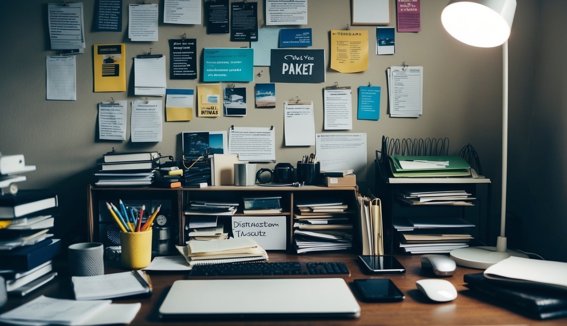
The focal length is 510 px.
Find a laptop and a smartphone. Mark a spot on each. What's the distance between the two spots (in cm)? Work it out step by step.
Laptop: at (260, 298), depth ≈ 90.1 cm
Smartphone: at (378, 290), depth ≈ 94.4 cm
Offset in the image plane ≈ 21.8 cm
Depth offset = 94.4 − 90.1 = 4.3 cm
Straight-line distance = √(offset in the image plane² + depth offset²) = √(21.8² + 4.3²) = 22.2 cm
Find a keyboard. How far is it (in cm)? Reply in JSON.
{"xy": [270, 269], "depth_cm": 102.9}
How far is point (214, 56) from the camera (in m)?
1.337
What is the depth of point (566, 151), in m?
1.185
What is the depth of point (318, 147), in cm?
136.0
